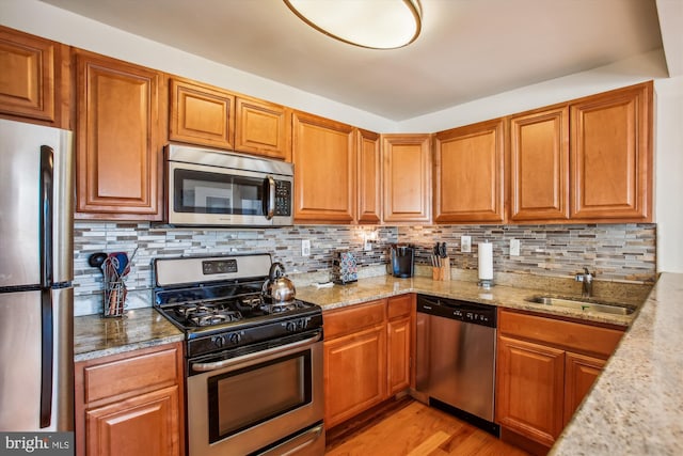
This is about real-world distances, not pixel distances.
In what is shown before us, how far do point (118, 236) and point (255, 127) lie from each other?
1.00 m

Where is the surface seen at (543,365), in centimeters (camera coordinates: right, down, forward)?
(119, 81, 203)

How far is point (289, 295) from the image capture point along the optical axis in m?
2.07

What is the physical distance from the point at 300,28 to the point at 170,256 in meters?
1.51

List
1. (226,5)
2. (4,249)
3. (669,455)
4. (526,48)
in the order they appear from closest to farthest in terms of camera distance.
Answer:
(669,455)
(4,249)
(226,5)
(526,48)

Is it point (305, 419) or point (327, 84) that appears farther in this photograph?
point (327, 84)

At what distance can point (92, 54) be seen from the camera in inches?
63.6

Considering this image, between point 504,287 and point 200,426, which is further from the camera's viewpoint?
point 504,287

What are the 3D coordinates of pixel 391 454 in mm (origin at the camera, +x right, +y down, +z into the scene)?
(301, 1374, 2098)

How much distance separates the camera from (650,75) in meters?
2.12

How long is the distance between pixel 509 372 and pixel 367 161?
1.80 metres

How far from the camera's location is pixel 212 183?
6.28 feet

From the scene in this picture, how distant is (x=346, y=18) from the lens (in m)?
1.47

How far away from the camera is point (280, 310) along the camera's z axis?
1909 millimetres

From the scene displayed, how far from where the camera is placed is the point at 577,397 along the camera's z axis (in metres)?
1.90

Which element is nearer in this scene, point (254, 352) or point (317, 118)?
point (254, 352)

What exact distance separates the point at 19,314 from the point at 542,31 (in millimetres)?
2659

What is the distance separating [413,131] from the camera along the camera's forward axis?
3416 mm

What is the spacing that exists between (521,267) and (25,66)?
10.3 ft

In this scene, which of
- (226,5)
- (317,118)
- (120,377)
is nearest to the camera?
(120,377)

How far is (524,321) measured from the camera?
6.90ft

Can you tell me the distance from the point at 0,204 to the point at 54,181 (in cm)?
16

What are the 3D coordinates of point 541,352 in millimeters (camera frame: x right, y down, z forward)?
(1179, 736, 2035)
